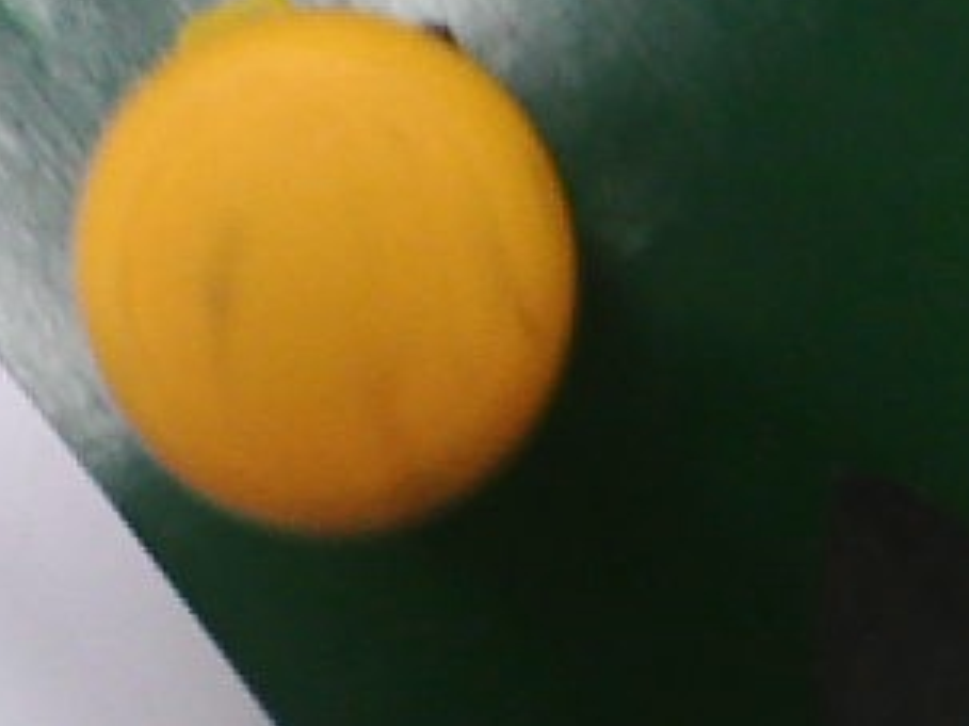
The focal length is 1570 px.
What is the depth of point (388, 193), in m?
0.100
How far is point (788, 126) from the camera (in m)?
0.185
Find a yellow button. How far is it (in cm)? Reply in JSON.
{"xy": [327, 260], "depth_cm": 10.0}
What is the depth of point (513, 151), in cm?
10.4
